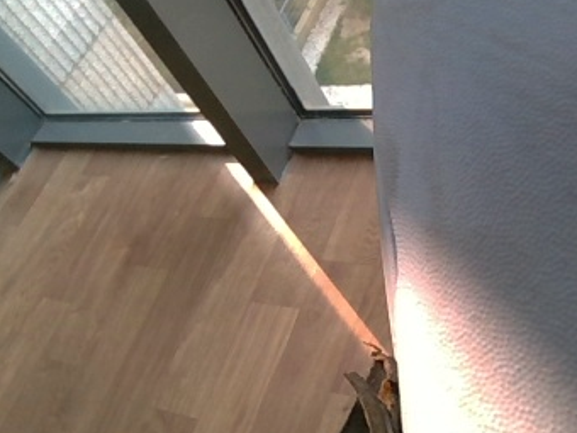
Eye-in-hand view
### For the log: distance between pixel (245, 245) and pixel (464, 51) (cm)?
114.2cm

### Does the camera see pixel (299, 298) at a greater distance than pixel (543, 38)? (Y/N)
Y

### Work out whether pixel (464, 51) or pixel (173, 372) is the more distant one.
pixel (173, 372)

